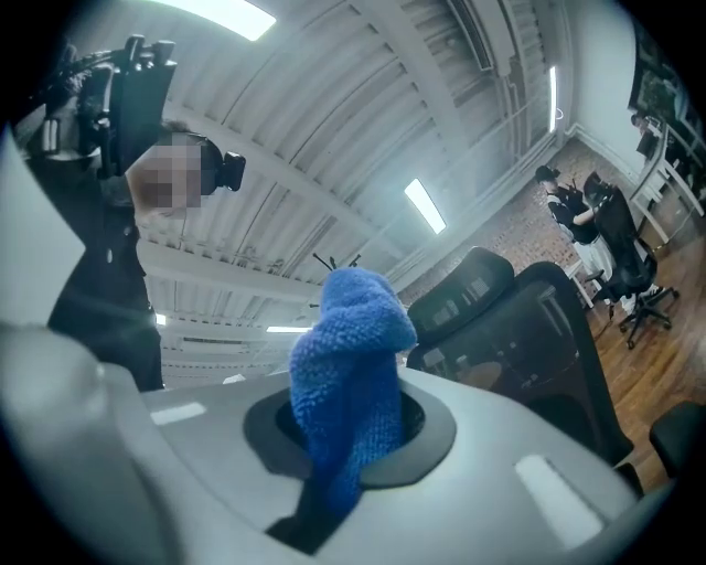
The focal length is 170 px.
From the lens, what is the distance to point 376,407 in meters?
0.062

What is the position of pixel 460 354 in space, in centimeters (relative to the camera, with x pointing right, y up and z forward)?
(28.6, -20.1, 39.0)

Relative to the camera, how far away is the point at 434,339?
0.461 m

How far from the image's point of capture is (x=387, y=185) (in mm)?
1909

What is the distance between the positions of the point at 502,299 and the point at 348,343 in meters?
0.450

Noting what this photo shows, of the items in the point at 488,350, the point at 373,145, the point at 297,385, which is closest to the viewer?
the point at 297,385

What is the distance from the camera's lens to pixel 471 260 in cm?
39.8

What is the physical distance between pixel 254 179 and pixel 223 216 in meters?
0.541

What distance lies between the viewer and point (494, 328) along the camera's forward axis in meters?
0.333

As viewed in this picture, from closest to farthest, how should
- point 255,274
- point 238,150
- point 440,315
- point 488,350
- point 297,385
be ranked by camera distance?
point 297,385 < point 488,350 < point 440,315 < point 238,150 < point 255,274

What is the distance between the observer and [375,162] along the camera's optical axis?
1613 millimetres

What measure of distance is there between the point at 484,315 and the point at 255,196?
197.0 centimetres

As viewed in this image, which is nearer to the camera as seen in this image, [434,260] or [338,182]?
[338,182]

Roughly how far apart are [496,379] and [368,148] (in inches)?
78.60

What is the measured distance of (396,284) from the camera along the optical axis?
328.2 cm

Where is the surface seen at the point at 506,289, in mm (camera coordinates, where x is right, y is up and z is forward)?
(361, -21, 318)

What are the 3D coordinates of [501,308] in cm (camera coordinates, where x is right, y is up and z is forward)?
(35.5, -6.7, 32.9)

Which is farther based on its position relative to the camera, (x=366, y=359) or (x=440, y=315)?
(x=440, y=315)

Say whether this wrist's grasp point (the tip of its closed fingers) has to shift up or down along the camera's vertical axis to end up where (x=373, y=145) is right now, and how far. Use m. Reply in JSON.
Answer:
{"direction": "up", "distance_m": 1.458}

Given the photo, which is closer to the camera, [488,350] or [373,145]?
[488,350]

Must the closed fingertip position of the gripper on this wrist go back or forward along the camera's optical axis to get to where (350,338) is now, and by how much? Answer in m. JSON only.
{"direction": "back", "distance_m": 0.042}

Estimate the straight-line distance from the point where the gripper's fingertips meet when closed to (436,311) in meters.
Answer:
0.452

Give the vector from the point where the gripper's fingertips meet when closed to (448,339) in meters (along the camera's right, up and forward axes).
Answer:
(0.277, -0.117, 0.328)

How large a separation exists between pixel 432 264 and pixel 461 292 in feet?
8.714

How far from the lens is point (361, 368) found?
0.067 metres

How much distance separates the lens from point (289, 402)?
0.062 metres

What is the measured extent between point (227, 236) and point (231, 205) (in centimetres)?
41.2
